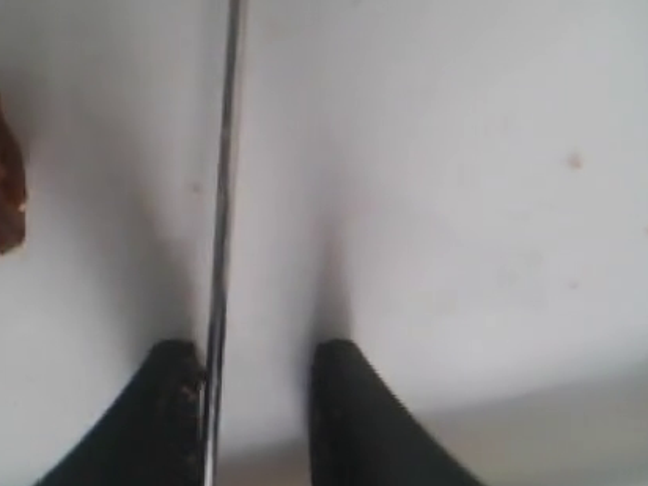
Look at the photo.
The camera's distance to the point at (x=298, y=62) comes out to 0.107 m.
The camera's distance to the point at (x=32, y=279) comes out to 0.112 m.
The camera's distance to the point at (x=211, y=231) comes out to 0.113 m.
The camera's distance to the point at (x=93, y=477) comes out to 0.079 m.
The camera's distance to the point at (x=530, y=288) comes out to 0.120 m.
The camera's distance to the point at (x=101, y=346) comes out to 0.116 m.
